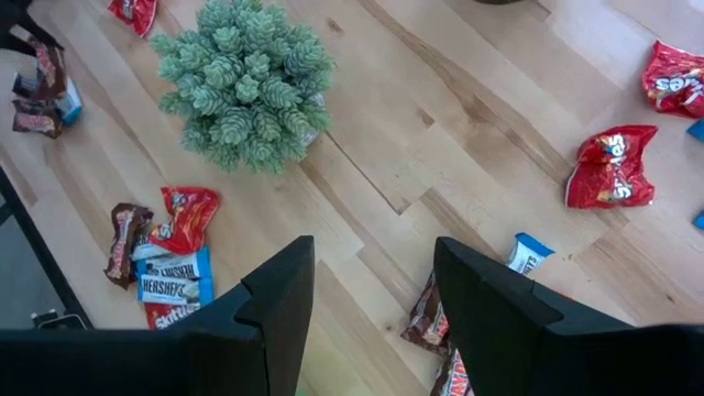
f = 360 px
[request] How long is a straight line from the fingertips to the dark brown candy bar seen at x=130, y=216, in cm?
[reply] About 39.0 cm.
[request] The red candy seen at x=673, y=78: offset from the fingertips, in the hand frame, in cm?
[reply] Right: 25.0 cm, then up: 4.3 cm, then forward: 20.5 cm.
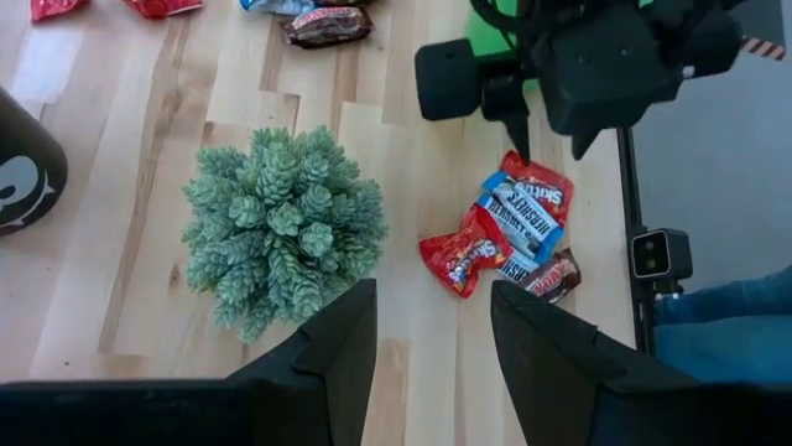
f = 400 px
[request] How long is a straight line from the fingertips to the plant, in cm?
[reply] About 16.0 cm.
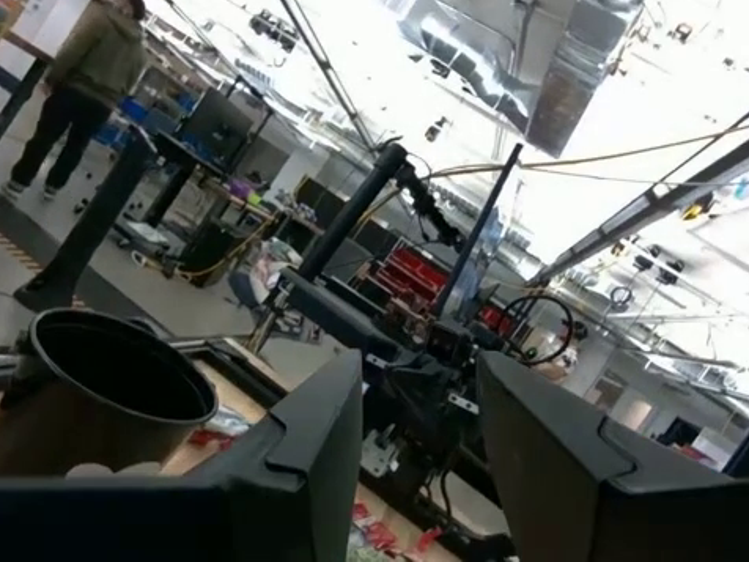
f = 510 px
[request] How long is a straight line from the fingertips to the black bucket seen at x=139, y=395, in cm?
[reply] About 41.2 cm.
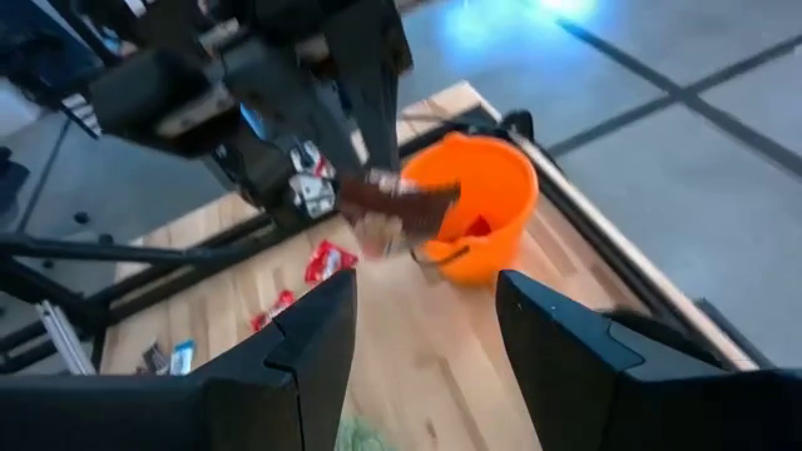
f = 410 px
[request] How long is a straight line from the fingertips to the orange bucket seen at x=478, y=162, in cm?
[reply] About 43.4 cm.
